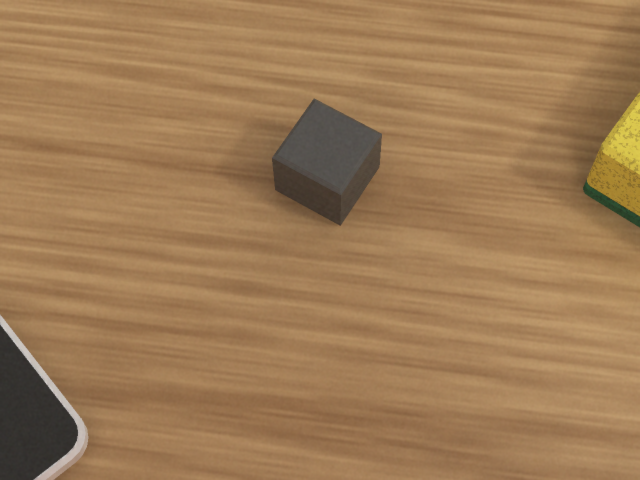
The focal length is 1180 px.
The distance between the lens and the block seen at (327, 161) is 398 millimetres.
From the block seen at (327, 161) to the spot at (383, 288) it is 49 millimetres.
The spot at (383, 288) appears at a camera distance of 409 millimetres.
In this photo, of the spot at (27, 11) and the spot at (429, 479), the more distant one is the spot at (27, 11).
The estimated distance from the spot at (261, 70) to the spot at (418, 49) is 60 millimetres.
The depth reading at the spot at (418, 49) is 448 millimetres.
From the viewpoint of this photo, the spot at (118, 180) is 427 millimetres away.
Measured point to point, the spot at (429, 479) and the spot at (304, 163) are 112 millimetres apart.
